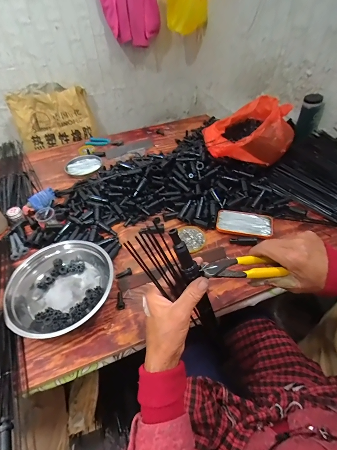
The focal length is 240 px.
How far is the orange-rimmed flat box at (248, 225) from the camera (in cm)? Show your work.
Endpoints: (216, 221), (273, 229)
Actual span ≈ 15.6 cm
Span in pixels = √((273 − 216)² + (229 − 221)²) = 58 px
Distance from the camera = focal length × actual span ÷ span in pixels = 240 × 15.6 ÷ 58 = 64.6 cm
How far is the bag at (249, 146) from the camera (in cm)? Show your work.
Endpoints: (202, 130), (293, 130)
Actual span ≈ 30.1 cm
Span in pixels = 293 − 202 = 91 px
Distance from the camera = focal length × actual span ÷ span in pixels = 240 × 30.1 ÷ 91 = 79.4 cm
